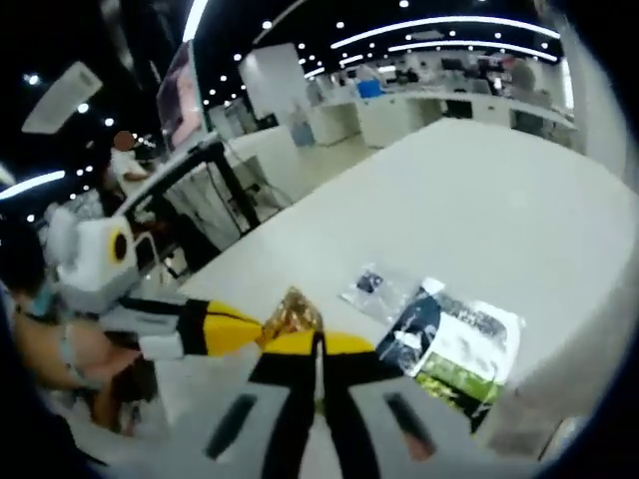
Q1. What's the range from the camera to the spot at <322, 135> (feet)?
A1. 10 ft

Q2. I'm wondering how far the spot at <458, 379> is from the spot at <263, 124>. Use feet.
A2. 14 ft

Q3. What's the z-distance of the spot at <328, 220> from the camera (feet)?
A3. 1 ft

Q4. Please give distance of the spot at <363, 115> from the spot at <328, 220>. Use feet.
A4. 9 ft

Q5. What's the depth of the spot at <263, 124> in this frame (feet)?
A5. 11 ft

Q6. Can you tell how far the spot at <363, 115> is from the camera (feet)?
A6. 8 ft

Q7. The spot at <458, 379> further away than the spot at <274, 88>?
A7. no

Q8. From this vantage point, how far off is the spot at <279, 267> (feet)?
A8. 1 ft

